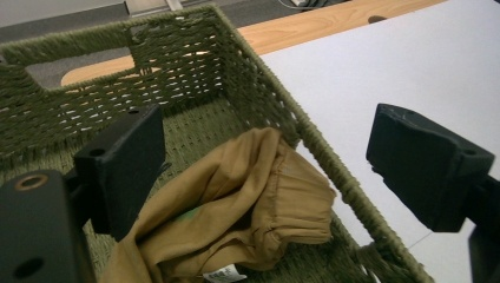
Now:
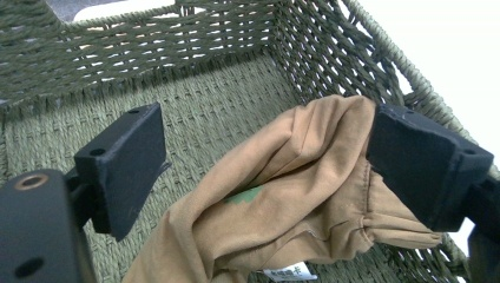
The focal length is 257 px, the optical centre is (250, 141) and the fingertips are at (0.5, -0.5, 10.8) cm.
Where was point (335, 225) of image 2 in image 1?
[255, 231]
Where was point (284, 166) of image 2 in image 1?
[220, 188]
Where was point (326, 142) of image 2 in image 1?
[250, 165]
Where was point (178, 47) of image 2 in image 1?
[143, 98]
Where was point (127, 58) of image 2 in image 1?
[101, 110]
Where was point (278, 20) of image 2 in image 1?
[224, 70]
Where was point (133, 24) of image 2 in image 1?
[103, 85]
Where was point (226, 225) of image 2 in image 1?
[169, 238]
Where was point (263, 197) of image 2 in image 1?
[200, 214]
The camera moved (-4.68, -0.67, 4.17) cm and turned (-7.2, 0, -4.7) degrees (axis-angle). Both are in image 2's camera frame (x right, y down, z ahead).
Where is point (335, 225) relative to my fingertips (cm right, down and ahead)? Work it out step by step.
In image 1: (255, 231)
Lens distortion: small
Corrected for the turn = (255, 231) rotated by (7.2, 0, 4.7) degrees = (249, 196)
Parallax in x = 249 − 335 = -86 px
Pixels from centre = 249 − 250 = -1 px
Depth = (focal length × move right − pixels from centre × move ahead) ÷ parallax = (257 × (-4.68) − (-1) × 4.17) ÷ (-86) = (-1202.76 − (-4.17)) ÷ (-86) = -1198.59 ÷ (-86) = 13.9 cm
Right of the camera = (x − centre x) × depth ÷ focal length = (335 − 250) × 13.9 ÷ 257 = 4.6 cm
Down from the camera = (y − centre y) × depth ÷ focal length = (225 − 141) × 13.9 ÷ 257 = 4.5 cm
From the fingertips = (right, down, depth) − fingertips = (4.6, 4.5, 13.9) − (0.5, -0.5, 10.8) = (4.1, 5.0, 3.1) cm
Between the fingers? no
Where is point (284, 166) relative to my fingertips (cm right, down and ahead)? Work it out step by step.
In image 1: (220, 188)
Lens distortion: small
Corrected for the turn = (220, 188) rotated by (7.2, 0, 4.7) degrees = (218, 153)
Parallax in x = 218 − 284 = -66 px
Pixels from centre = 218 − 250 = -32 px
Depth = (focal length × move right − pixels from centre × move ahead) ÷ parallax = (257 × (-4.68) − (-32) × 4.17) ÷ (-66) = (-1202.76 − (-133.44)) ÷ (-66) = -1069.32 ÷ (-66) = 16.2 cm
Right of the camera = (x − centre x) × depth ÷ focal length = (284 − 250) × 16.2 ÷ 257 = 2.1 cm
Down from the camera = (y − centre y) × depth ÷ focal length = (166 − 141) × 16.2 ÷ 257 = 1.6 cm
From the fingertips = (right, down, depth) − fingertips = (2.1, 1.6, 16.2) − (0.5, -0.5, 10.8) = (1.6, 2.1, 5.4) cm
Between the fingers? no
